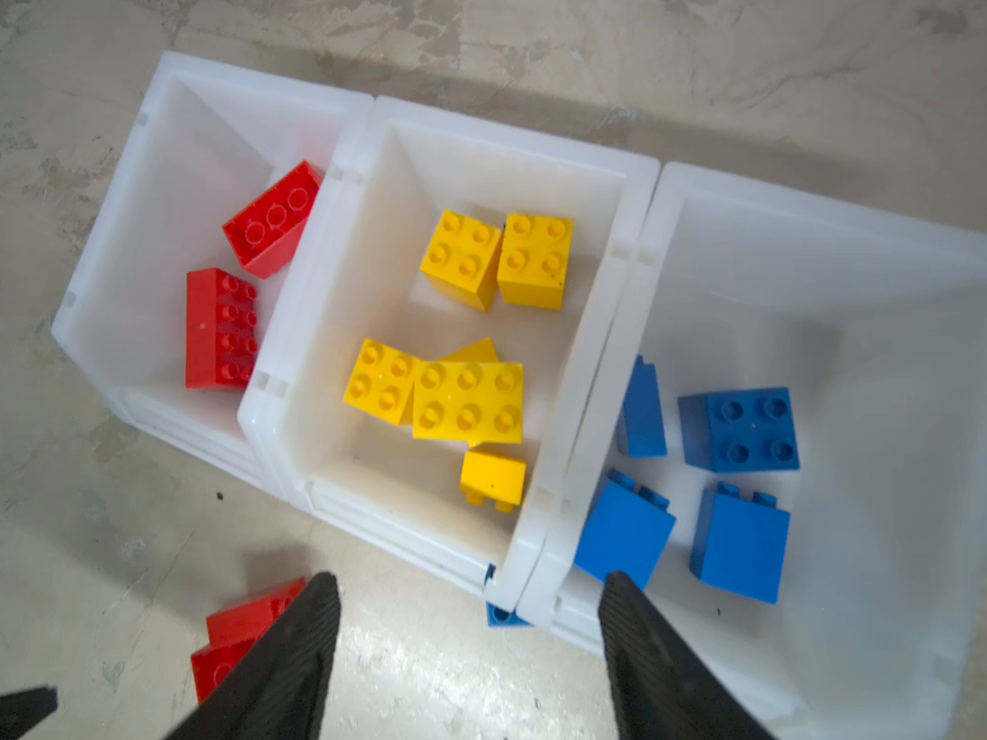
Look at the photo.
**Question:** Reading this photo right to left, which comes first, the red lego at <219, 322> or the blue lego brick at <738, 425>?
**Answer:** the blue lego brick

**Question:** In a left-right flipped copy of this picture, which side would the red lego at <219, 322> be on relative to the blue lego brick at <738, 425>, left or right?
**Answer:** right

